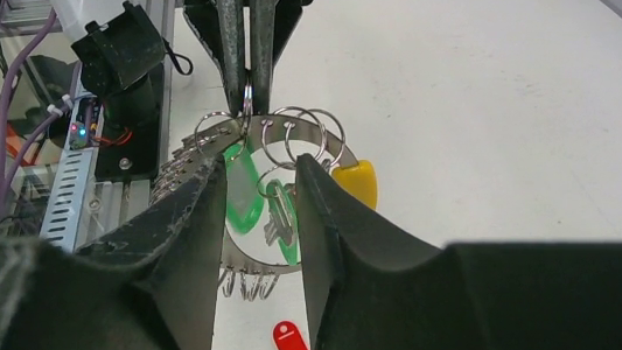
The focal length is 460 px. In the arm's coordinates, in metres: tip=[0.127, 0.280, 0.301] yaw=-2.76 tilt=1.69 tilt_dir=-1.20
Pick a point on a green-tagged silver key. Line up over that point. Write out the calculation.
Green-tagged silver key: pixel (238, 182)
Spot straight below the gripper: (262, 194)
Error right in the image ≈ -0.009 m
Error up in the image ≈ 0.004 m
Image right, in the arm's axes = (cos(yaw), sin(yaw)) = (cos(-2.76), sin(-2.76)) = (-0.928, -0.372)
Image up, in the arm's axes = (-sin(yaw), cos(yaw)) = (0.372, -0.928)
Move = error right × image right + error up × image up = -0.009 × (-0.928, -0.372) + 0.004 × (0.372, -0.928) = (0.010, 0.000) m
Goal = tip + move = (0.127, 0.280) + (0.010, 0.000) = (0.137, 0.280) m
Length of the move = √(0.010² + 0.000²) = 0.010 m
Lined up already (within 0.02 m)? 0.010 < 0.02, so yes
